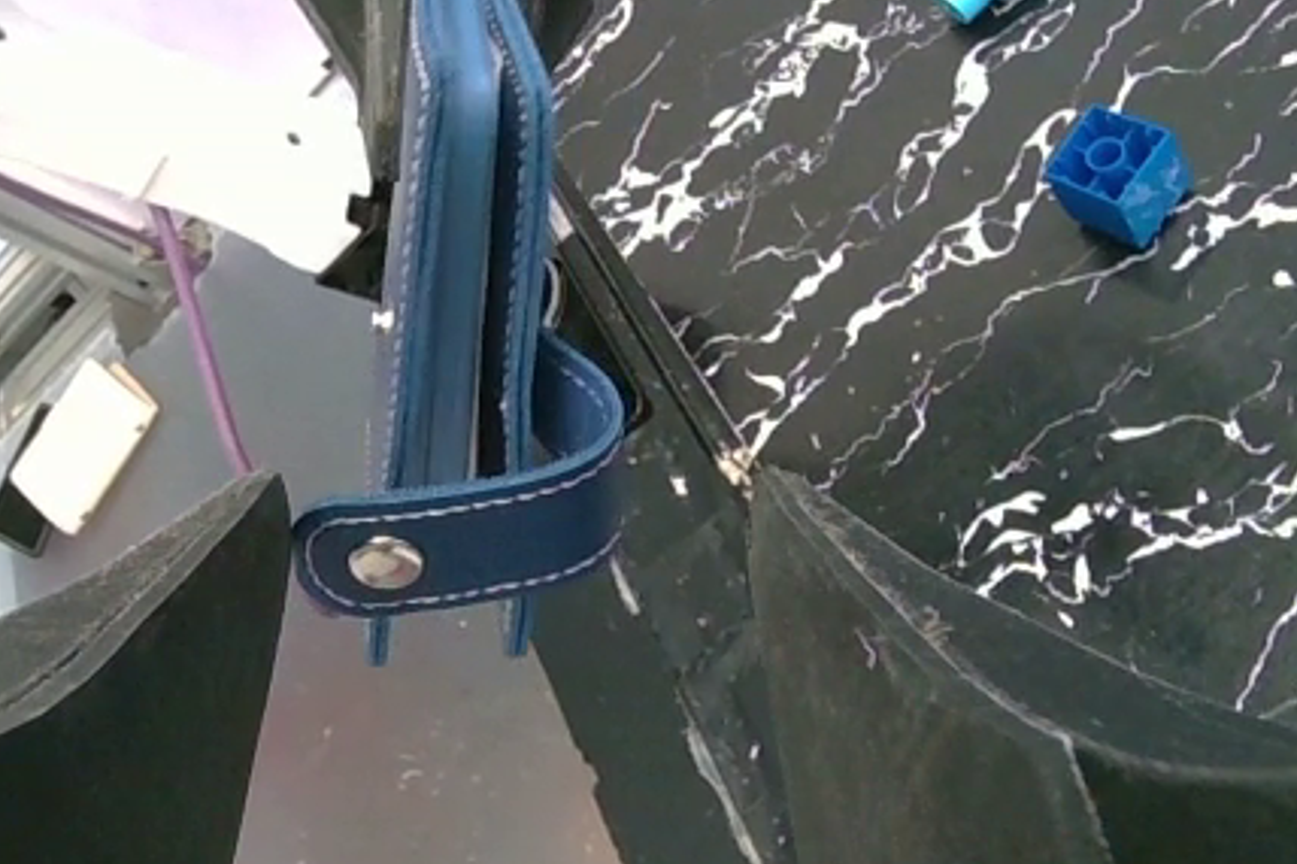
Prompt: Edge to edge, how wide is the tiny blue cube?
(a) 0.05m (b) 0.03m
Response: (a) 0.05m

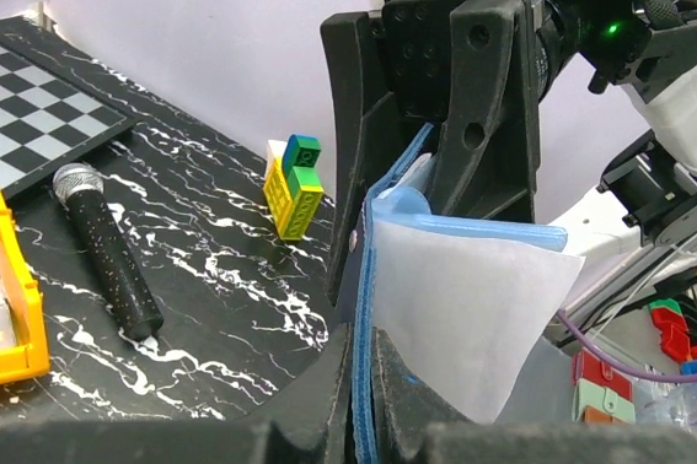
Prompt: Edge to edge, how wide is the black cylinder @ column 126, row 290?
(a) 0.09m (b) 0.04m
Response: (b) 0.04m

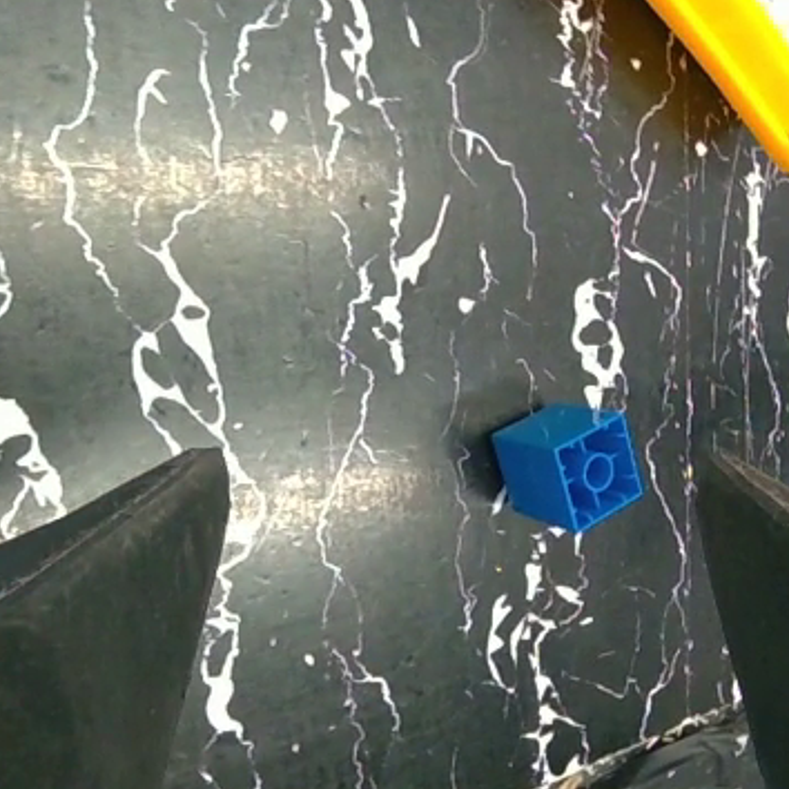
Prompt: Edge to edge, how wide is the smooth plastic blue block @ column 565, row 460?
(a) 0.10m (b) 0.05m
Response: (b) 0.05m

